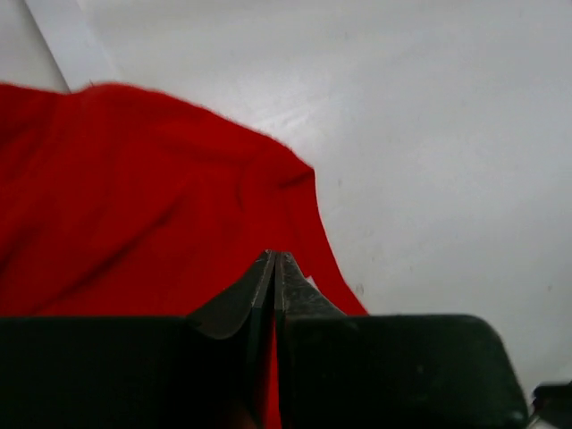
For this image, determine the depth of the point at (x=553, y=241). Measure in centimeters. ~31.0 cm
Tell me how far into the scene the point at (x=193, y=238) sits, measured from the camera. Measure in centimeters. ~21.4 cm
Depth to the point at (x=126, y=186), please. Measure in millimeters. ~205 mm
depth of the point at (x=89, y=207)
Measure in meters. ~0.191 m
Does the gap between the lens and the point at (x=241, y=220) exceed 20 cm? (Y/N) Y
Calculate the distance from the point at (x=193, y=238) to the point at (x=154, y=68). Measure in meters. ~0.135 m
